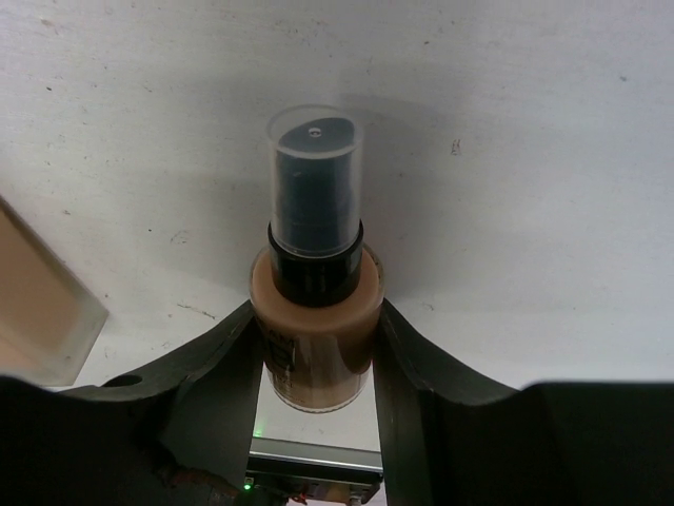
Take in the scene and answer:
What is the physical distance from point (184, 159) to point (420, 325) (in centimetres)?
10.3

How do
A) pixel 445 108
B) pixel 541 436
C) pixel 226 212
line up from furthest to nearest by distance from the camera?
pixel 226 212, pixel 445 108, pixel 541 436

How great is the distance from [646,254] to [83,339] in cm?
19.3

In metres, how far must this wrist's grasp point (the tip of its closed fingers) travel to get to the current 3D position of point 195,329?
0.060

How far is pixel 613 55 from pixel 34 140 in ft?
0.452

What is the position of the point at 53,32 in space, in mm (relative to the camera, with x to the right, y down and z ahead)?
(-60, -48, 86)

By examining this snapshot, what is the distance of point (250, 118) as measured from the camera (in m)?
0.099

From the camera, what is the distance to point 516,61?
85mm

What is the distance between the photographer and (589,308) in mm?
145

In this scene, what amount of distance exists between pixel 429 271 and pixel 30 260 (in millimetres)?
128

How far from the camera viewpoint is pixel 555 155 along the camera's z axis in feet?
0.330

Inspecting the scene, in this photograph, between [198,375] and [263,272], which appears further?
[263,272]

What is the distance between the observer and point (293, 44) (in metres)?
0.085

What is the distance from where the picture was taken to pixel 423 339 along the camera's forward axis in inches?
3.99

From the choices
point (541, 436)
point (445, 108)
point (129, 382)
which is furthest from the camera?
point (445, 108)

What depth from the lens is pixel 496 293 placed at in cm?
14.3

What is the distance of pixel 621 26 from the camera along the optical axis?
0.258 ft

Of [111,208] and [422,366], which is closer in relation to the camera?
[422,366]

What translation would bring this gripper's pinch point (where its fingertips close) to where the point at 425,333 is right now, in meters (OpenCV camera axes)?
(0.042, 0.013, 0.015)

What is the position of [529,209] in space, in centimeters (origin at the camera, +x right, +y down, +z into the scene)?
(5.3, -1.4, 11.4)

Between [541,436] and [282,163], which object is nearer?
[541,436]

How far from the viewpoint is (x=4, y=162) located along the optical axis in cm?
11.3

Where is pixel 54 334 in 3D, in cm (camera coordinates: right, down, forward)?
(-9.7, 2.6, 14.0)

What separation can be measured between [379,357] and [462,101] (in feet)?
0.196

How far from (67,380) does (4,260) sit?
0.051 m

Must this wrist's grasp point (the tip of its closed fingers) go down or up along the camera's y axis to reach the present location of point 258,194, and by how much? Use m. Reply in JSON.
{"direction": "up", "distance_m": 0.035}

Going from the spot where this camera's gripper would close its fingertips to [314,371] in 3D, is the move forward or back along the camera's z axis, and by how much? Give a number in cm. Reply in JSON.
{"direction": "back", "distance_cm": 3.2}
